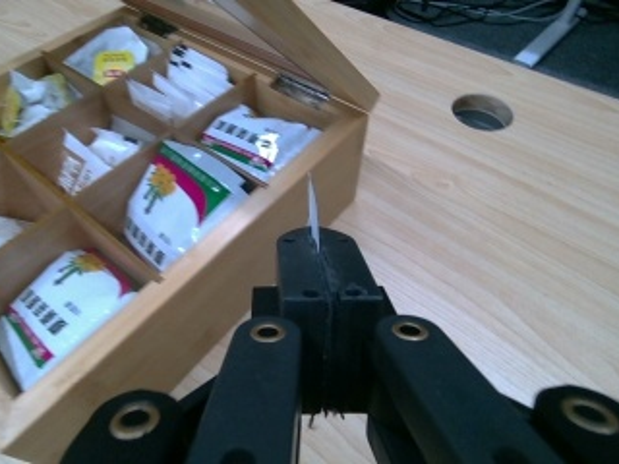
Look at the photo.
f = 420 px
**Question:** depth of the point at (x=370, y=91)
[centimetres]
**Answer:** 23.0 cm

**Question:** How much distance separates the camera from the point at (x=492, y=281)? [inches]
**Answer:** 10.6 in

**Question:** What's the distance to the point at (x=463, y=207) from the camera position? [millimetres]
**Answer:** 303 mm

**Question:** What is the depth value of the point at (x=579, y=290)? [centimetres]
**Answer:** 26.6 cm

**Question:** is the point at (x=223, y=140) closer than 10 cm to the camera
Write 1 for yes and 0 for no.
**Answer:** 0

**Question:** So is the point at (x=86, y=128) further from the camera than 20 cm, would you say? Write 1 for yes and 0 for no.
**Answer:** 1

